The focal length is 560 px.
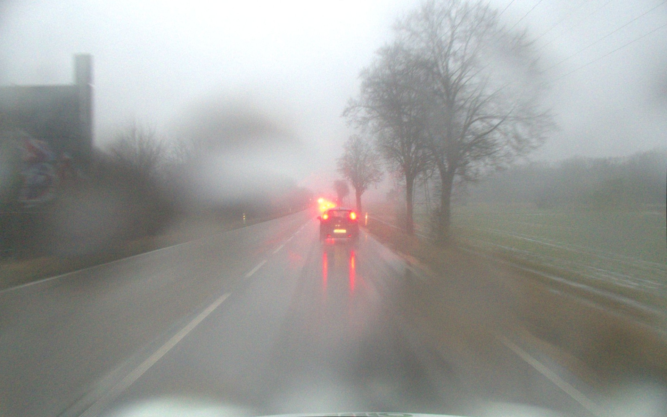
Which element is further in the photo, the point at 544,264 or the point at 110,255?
the point at 544,264

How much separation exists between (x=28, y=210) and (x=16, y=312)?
37.0 ft

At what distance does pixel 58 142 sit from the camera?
58.1 feet

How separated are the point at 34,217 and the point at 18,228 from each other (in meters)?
0.68

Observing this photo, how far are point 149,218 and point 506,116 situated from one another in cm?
2091

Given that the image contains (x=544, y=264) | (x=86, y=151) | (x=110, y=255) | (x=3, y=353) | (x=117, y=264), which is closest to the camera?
(x=3, y=353)

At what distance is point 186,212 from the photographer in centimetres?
4052

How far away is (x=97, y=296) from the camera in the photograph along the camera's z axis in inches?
369

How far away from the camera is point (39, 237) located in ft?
69.2

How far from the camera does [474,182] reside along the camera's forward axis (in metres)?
23.3

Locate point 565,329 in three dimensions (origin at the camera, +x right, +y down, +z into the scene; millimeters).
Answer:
(2946, 1538, 7299)

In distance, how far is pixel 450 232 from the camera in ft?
90.1

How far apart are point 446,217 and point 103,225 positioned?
16.4 meters

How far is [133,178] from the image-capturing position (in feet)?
98.7

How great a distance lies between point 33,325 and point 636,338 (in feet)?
24.1

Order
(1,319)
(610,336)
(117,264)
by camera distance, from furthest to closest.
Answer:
(117,264) → (1,319) → (610,336)

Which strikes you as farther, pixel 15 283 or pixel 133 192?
pixel 133 192

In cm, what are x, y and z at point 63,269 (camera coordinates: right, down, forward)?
(-625, 138, 1271)

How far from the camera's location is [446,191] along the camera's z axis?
27.6 metres

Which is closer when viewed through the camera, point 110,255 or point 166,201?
point 110,255

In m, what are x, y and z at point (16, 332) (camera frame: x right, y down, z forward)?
(-3.80, 1.43, 6.62)

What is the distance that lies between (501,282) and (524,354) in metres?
5.14

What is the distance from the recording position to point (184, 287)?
1049 cm
